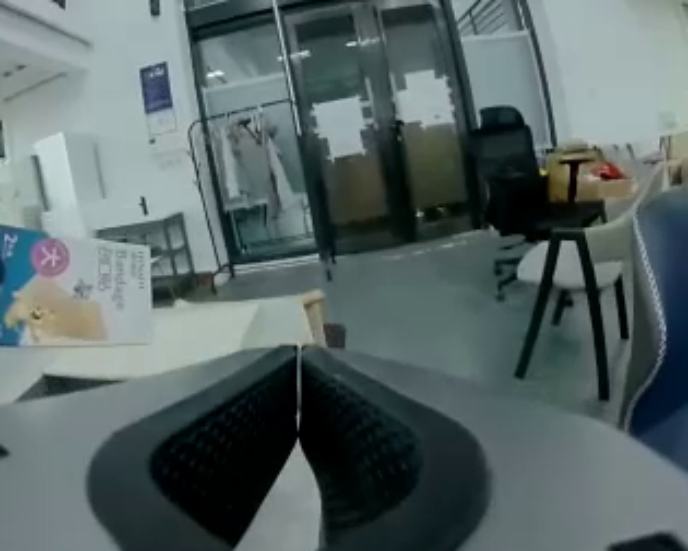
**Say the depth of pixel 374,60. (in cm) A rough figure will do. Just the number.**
254

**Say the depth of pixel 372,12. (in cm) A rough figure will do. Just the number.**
238

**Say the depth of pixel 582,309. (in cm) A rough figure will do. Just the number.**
159

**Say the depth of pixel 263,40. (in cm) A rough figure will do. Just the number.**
243

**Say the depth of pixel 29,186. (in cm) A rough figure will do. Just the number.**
210

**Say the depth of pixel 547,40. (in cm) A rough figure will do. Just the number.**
234

